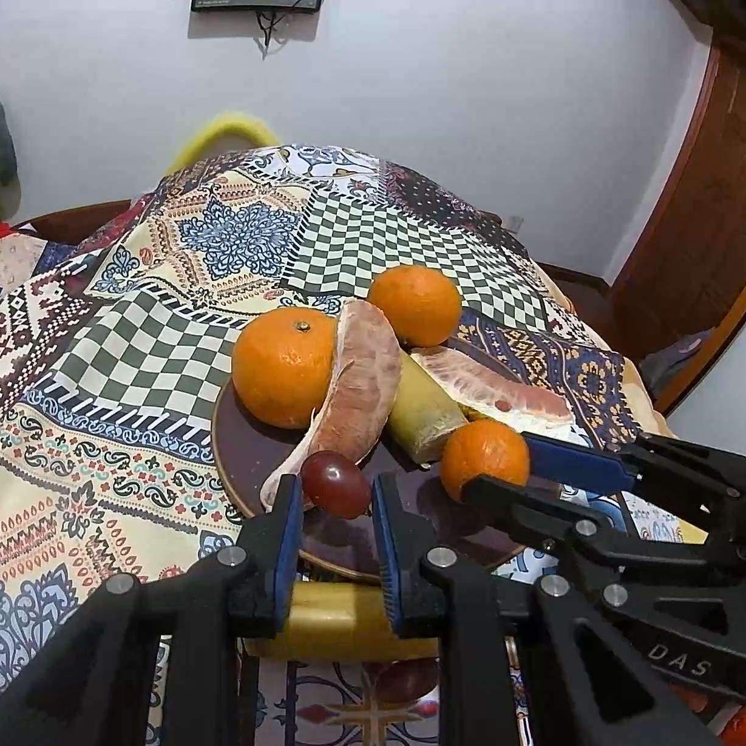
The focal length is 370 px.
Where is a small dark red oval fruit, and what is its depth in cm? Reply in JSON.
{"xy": [332, 481], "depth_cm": 11.7}
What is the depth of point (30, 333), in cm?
19.2
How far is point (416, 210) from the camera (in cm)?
44.7
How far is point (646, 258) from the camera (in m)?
1.420
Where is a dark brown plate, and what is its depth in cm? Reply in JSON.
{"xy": [247, 448], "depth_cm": 17.6}
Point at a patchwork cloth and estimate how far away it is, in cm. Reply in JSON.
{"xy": [48, 461], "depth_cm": 14.4}
